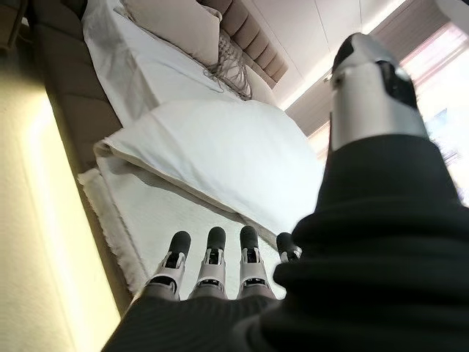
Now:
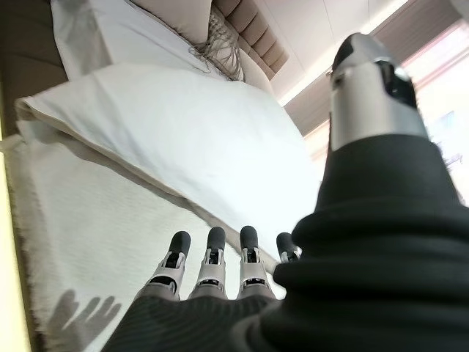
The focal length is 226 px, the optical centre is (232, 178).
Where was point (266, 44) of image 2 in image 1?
[267, 57]
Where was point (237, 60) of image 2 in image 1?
[244, 77]
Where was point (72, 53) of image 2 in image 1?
[116, 90]
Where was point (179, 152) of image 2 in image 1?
[230, 175]
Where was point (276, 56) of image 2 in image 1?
[277, 68]
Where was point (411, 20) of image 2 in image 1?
[402, 24]
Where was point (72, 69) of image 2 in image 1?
[118, 103]
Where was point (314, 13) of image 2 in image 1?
[311, 25]
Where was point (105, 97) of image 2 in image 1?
[166, 134]
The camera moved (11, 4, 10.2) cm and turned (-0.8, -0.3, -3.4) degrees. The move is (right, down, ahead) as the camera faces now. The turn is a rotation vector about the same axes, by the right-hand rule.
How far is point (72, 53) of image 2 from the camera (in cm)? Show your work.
Match in image 1: (116, 90)
Lens distortion: small
Corrected for the turn = (116, 90) rotated by (0.8, 0.3, 3.4) degrees = (122, 80)
Disparity in x = 122 - 72 = 50 px
Pixels from centre = 122 - 232 = -110 px
Depth = (focal length · move right - pixels from centre · move ahead) / disparity = (226 · 11 - (-110) · 10.2) / 50 = (2486 - (-1122)) / 50 = 3608 / 50 = 72.2 cm
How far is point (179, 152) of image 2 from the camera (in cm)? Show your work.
Match in image 1: (230, 175)
Lens distortion: small
Corrected for the turn = (230, 175) rotated by (0.8, 0.3, 3.4) degrees = (231, 172)
Disparity in x = 231 - 179 = 52 px
Pixels from centre = 231 - 232 = -1 px
Depth = (focal length · move right - pixels from centre · move ahead) / disparity = (226 · 11 - (-1) · 10.2) / 52 = (2486 - (-10.2)) / 52 = 2496.2 / 52 = 48.0 cm
